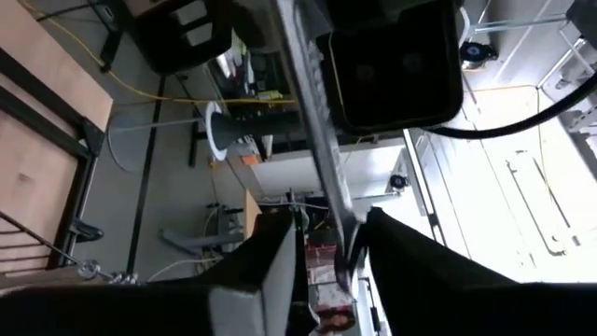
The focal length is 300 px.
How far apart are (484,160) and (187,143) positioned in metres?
3.198

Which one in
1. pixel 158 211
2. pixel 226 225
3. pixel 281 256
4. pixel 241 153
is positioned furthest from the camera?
pixel 241 153

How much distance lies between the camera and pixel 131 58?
7.410 ft

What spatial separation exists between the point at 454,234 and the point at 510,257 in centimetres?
72.1

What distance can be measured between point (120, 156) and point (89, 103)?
1.600 metres

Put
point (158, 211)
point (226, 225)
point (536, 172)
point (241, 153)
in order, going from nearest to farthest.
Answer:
point (158, 211), point (536, 172), point (226, 225), point (241, 153)

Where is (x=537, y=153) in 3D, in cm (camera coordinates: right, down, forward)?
(226.3, -14.9, 289.3)

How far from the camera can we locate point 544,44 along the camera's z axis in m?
2.701

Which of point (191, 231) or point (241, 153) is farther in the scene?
point (241, 153)

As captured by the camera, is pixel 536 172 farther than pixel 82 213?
Yes

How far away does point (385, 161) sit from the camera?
14.707 feet

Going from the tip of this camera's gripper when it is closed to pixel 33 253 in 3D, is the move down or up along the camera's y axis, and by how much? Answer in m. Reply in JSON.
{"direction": "down", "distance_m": 0.115}

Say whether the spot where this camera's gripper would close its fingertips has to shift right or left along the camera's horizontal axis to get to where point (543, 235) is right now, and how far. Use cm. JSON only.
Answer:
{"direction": "right", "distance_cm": 225.6}

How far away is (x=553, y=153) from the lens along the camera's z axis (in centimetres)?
272.7

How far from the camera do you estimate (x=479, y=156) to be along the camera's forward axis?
3.346 metres

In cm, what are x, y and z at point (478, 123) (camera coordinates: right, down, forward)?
(191.4, -49.4, 327.9)

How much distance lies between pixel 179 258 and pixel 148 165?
866 mm

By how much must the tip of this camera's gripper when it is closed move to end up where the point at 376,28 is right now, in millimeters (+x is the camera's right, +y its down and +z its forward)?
(17, -72, 5)

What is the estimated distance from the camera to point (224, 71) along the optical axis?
80.95 inches

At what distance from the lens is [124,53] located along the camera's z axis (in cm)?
218.6

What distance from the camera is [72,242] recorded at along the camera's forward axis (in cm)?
52.7

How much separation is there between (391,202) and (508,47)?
246.9 cm

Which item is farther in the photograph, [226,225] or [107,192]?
[226,225]

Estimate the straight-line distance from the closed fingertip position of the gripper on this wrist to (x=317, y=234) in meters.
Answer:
3.225

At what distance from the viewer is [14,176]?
1.497 feet

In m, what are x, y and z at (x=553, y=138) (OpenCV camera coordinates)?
(2.260, -0.274, 2.704)

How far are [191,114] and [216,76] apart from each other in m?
1.413
